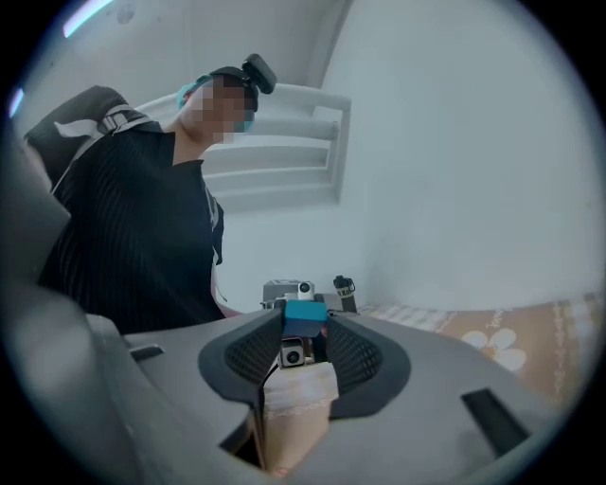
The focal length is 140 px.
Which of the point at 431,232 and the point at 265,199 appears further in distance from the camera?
the point at 265,199

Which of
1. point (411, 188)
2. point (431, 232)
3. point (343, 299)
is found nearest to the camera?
point (431, 232)

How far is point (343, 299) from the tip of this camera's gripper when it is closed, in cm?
64.7

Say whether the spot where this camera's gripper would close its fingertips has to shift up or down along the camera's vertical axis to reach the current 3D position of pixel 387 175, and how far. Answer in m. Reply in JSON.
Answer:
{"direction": "up", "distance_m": 0.346}

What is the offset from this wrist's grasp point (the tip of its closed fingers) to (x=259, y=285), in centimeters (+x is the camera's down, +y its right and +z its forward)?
(20.8, -25.0, 67.8)

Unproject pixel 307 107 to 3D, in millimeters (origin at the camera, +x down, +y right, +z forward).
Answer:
(-1264, 27, 1066)

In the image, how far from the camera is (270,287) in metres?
0.23

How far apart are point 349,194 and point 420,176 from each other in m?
0.48

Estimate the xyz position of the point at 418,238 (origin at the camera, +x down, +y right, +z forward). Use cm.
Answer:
(-0.9, 44.1, 46.9)

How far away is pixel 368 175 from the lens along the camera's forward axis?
2.211 ft

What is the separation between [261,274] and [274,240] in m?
0.22

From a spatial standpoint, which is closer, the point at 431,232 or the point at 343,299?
the point at 431,232

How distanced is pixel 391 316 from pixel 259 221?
2.861 feet

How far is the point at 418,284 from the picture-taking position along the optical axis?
474 mm

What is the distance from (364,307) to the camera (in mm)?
715

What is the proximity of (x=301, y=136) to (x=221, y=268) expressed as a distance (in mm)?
997

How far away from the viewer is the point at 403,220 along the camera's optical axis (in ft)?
1.72

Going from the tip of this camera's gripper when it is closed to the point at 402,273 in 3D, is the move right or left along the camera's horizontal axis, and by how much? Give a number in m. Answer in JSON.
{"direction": "right", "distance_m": 0.447}

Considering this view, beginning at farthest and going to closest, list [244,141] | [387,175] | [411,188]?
[244,141] → [387,175] → [411,188]

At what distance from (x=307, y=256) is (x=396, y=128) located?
0.81m

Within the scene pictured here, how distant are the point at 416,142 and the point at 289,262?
848 millimetres

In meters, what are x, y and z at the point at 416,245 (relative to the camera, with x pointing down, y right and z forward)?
(0.021, 0.442, 0.481)

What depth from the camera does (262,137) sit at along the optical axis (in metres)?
0.88

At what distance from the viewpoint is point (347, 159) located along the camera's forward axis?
2.663 feet

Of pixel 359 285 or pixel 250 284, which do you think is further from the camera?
pixel 359 285

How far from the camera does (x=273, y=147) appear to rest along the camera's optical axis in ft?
2.97

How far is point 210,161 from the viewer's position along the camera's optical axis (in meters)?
0.84
